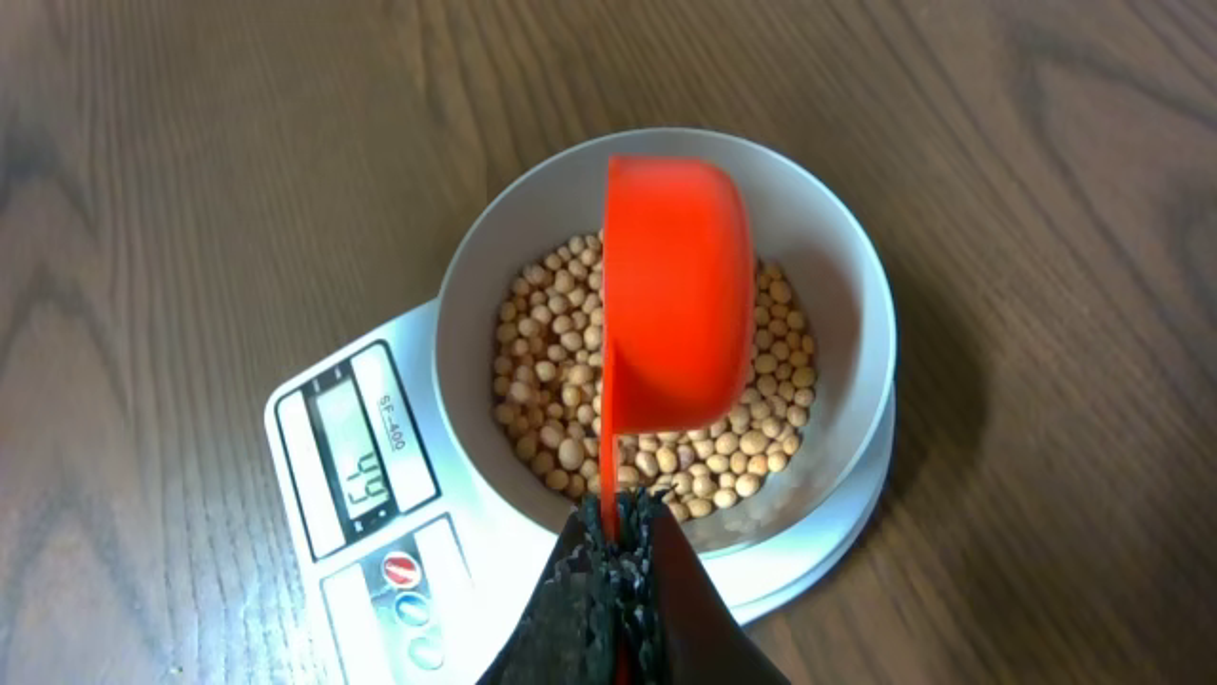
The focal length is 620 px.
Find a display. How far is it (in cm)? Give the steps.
Location: (352, 453)
Edge pixels: (333, 387), (370, 509)
Size in pixels = √((370 - 333)² + (509 - 387)²) = 127 px
Physical size ≈ 5.0 cm
Depth = focal length × physical size / size in pixels = 620 × 5.0 / 127 = 24.4 cm
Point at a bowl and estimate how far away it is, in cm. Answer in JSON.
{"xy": [809, 234], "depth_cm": 17.7}
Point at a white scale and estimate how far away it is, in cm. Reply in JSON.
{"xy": [421, 554], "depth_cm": 21.4}
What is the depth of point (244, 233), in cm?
29.8
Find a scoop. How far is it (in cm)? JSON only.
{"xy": [677, 240], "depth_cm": 12.2}
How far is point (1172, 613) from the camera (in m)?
0.192
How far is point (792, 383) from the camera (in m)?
0.188
